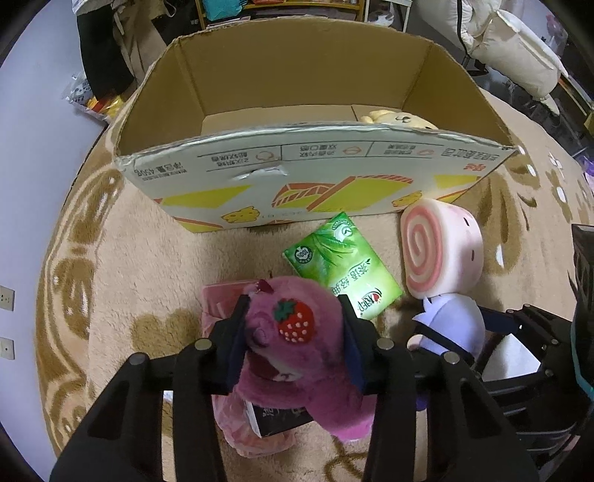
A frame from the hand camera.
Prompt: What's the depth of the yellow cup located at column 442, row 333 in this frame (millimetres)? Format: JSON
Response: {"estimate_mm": null}

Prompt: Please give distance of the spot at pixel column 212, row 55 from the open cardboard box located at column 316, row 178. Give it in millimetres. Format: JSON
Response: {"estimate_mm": 156}

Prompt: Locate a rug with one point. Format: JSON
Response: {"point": [123, 282]}

